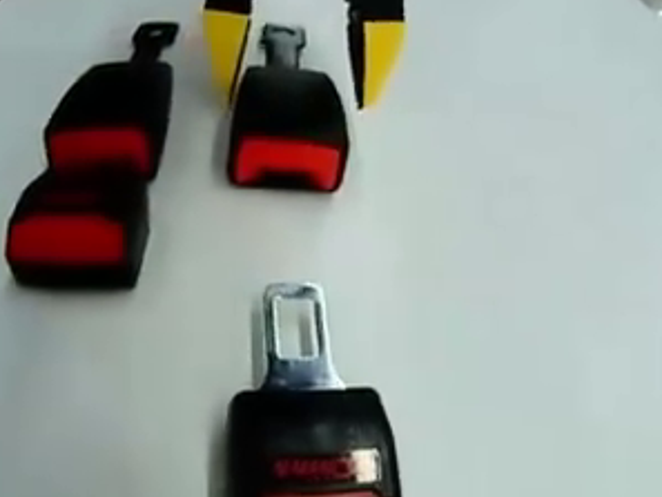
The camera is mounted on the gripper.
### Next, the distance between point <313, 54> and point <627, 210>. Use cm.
23.8 centimeters

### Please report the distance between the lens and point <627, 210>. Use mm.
285 millimeters

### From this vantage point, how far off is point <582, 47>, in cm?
46.3 centimeters

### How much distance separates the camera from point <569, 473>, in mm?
165 millimeters

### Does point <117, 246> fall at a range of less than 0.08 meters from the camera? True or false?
False

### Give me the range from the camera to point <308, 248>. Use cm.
20.2 centimeters

